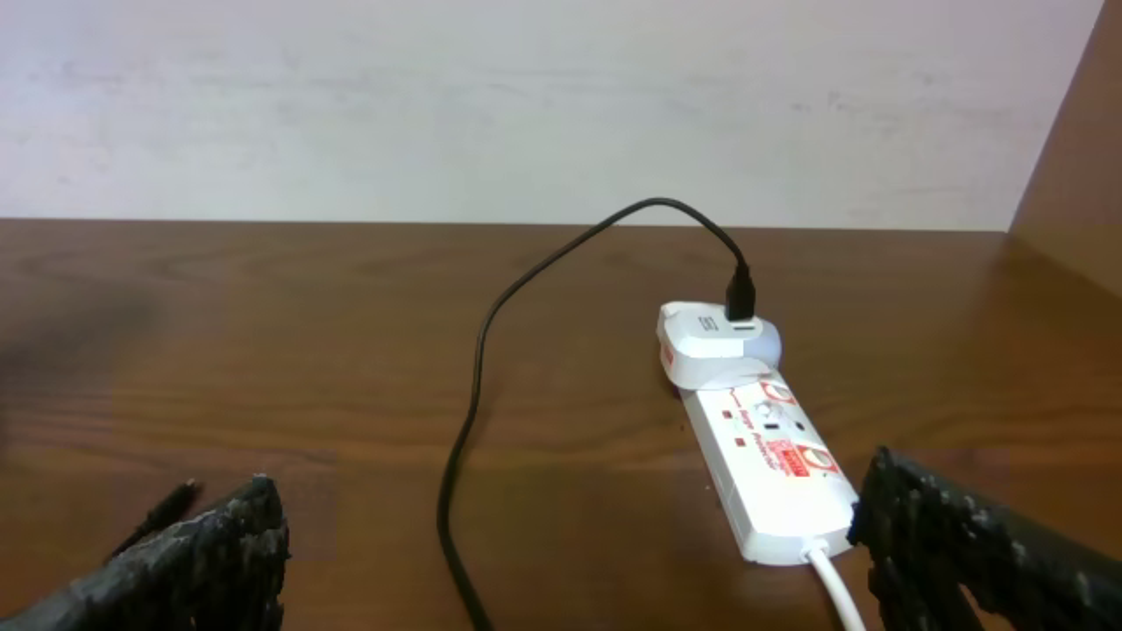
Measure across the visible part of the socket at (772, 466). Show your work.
Physical span ≈ 6.2 cm
Endpoints: (717, 488), (825, 447)
Span in pixels = √((825 − 717)² + (488 − 447)²) = 116 px
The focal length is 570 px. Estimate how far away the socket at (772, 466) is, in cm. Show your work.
Depth = focal length × physical span ÷ span in pixels = 570 × 6.2 ÷ 116 = 30.5 cm
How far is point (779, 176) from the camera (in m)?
0.601
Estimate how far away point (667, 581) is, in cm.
26.3
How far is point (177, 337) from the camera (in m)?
0.420
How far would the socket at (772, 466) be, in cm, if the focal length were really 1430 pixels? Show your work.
Depth = focal length × physical span ÷ span in pixels = 1430 × 6.2 ÷ 116 = 76.4 cm
